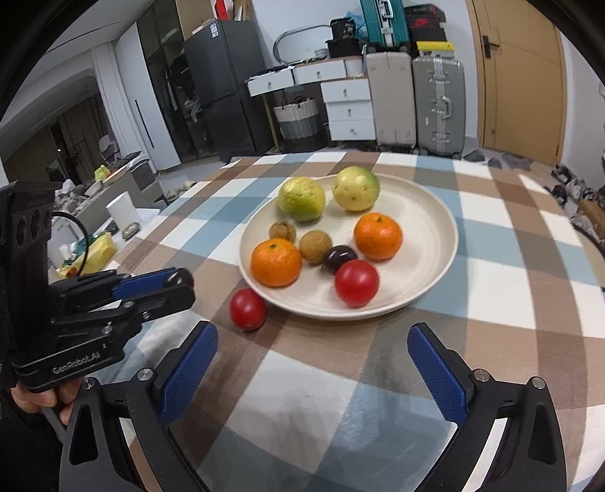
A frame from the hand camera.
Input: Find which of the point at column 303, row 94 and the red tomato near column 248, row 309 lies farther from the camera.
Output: The point at column 303, row 94
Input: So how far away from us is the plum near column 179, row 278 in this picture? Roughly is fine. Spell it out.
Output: Fifteen centimetres
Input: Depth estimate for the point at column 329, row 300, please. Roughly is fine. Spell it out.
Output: Nineteen centimetres
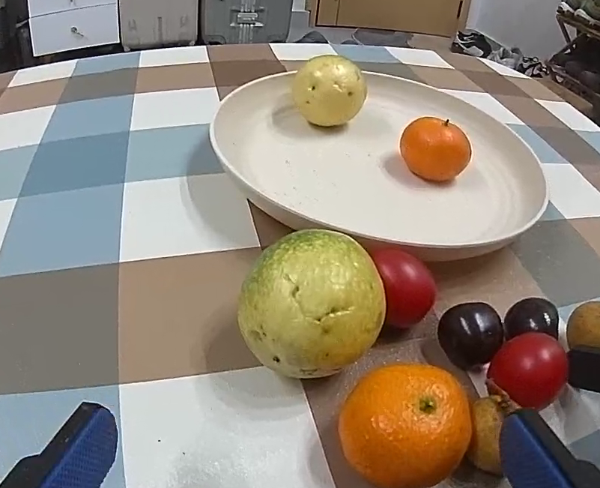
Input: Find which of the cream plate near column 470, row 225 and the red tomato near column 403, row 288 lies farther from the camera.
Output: The cream plate
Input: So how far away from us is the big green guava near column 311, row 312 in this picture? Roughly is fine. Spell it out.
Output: Sixteen centimetres
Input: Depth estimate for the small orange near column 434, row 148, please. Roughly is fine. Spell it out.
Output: Twenty-eight centimetres
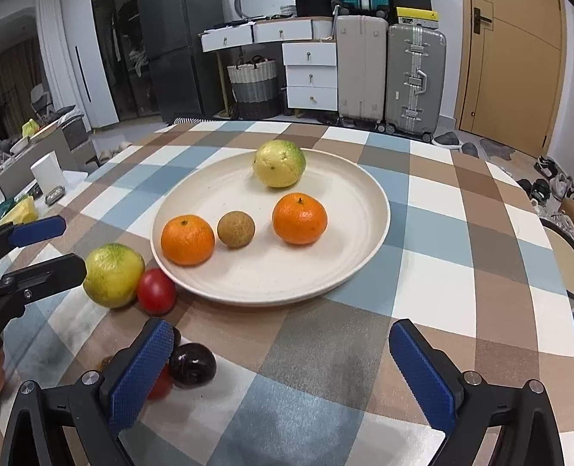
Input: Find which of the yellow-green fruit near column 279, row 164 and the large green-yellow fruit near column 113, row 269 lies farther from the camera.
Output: The yellow-green fruit
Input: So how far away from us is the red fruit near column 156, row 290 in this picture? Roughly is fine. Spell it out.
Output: Seventeen centimetres
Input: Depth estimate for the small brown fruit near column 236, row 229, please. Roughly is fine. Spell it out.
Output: Twenty-one centimetres
